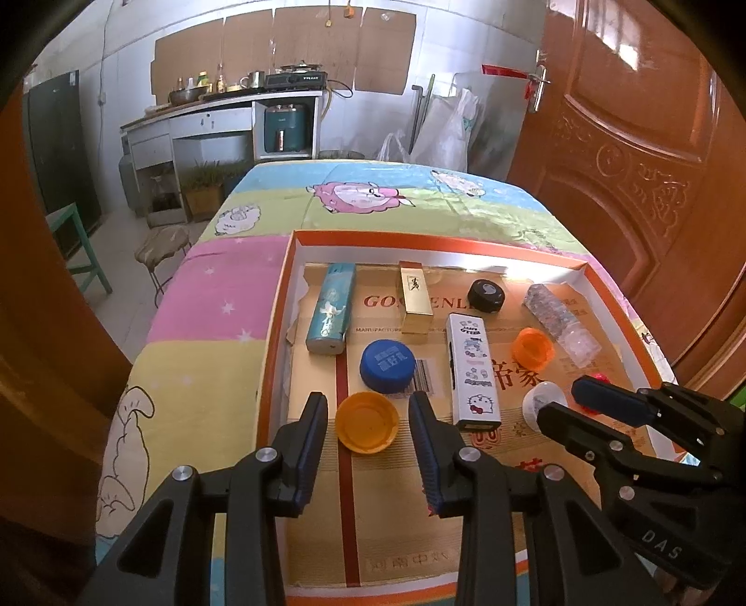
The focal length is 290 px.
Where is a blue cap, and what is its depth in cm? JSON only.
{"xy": [387, 362], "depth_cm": 15.0}
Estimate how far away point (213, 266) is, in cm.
21.7
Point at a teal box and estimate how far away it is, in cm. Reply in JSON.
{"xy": [330, 322], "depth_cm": 17.0}
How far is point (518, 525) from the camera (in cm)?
10.9
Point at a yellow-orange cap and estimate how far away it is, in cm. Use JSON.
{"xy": [366, 422], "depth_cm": 13.3}
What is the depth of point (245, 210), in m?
0.296
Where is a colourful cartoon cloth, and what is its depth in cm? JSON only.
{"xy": [187, 404], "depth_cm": 13.6}
